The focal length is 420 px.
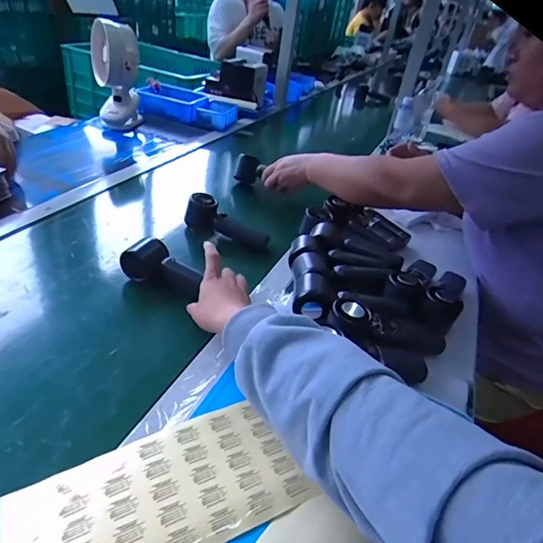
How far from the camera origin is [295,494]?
39.1 cm

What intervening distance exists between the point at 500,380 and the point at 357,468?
2.139 ft

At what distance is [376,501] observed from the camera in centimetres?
27.7

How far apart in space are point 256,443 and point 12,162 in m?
0.742

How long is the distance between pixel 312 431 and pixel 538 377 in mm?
676

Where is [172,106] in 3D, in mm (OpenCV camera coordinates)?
(-310, -517, 1323)

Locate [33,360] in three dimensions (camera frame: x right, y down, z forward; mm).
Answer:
(-283, 106, 503)

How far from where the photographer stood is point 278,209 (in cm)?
93.4

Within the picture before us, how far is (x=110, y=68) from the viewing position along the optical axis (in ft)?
3.653

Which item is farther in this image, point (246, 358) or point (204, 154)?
point (204, 154)

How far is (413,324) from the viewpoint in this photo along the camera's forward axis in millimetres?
594

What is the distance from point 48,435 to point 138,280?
26.6 centimetres

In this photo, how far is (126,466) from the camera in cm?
39.8

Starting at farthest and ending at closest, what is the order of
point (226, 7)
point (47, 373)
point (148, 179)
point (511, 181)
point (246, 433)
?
1. point (226, 7)
2. point (148, 179)
3. point (511, 181)
4. point (47, 373)
5. point (246, 433)

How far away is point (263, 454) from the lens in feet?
1.385

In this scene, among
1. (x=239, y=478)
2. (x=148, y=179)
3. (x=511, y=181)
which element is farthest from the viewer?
(x=148, y=179)

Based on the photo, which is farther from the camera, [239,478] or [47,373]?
[47,373]

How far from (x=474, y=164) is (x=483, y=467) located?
21.98 inches

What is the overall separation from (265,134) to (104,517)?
5.057 feet

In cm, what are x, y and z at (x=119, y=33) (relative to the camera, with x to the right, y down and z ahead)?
(-38.6, -60.2, 107.4)

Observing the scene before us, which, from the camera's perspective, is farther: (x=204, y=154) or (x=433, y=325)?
(x=204, y=154)

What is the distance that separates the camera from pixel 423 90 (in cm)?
146.9

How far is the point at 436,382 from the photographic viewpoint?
547 millimetres
